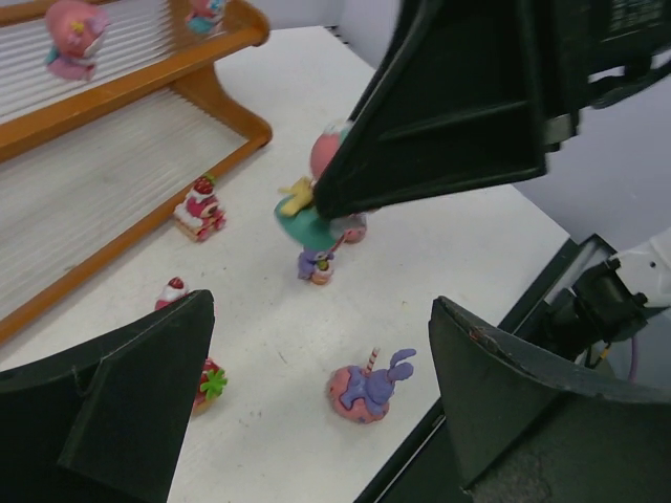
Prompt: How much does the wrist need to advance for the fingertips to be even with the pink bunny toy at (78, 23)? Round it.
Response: approx. 25 centimetres

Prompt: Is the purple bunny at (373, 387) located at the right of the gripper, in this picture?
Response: yes

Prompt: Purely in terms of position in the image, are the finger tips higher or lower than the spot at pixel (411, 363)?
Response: higher

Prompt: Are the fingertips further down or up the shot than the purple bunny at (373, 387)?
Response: up

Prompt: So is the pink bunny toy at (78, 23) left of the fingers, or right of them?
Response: left

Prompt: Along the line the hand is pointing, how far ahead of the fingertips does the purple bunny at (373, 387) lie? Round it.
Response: approx. 7 centimetres

